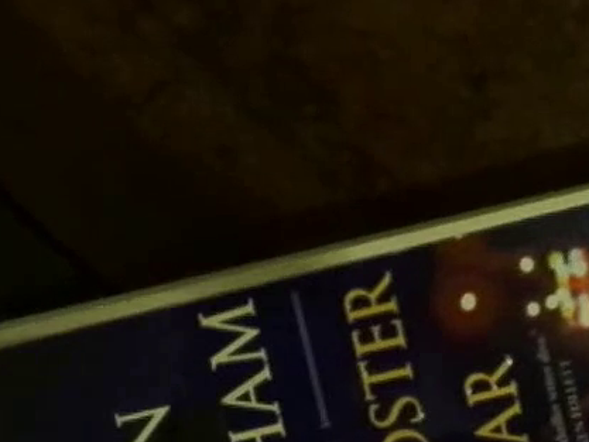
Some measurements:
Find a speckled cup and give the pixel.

Not in this picture

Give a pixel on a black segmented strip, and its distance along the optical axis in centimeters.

Not in this picture

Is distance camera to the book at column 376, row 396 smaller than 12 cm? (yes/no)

No

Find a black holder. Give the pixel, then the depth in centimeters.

Not in frame

